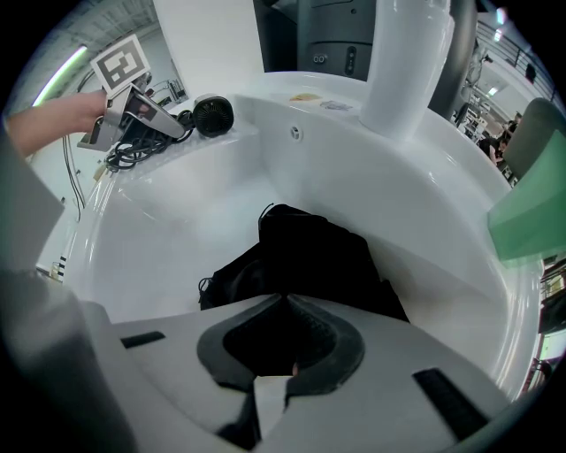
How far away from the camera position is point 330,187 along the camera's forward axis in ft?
0.50

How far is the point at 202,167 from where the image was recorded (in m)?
0.20

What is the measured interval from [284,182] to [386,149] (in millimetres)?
167

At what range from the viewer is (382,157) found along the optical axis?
86 mm

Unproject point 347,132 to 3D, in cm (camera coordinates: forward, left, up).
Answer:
(9.9, -5.6, 8.6)

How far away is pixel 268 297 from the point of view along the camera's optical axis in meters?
0.10

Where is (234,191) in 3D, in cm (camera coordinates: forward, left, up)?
(25.0, 9.9, 7.1)

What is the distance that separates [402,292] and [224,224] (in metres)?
0.28

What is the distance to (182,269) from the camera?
7.52 inches

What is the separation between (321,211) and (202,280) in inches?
8.40

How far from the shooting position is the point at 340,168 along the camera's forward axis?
128 millimetres

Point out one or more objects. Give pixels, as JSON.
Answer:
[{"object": "floppy black cloth bag", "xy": [311, 255]}]

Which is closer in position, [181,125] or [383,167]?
[383,167]

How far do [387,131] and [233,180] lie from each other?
0.25 metres

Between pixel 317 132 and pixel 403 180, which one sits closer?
pixel 403 180

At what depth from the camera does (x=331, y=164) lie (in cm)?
13.4

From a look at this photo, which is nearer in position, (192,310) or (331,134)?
(331,134)

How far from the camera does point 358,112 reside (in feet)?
0.35
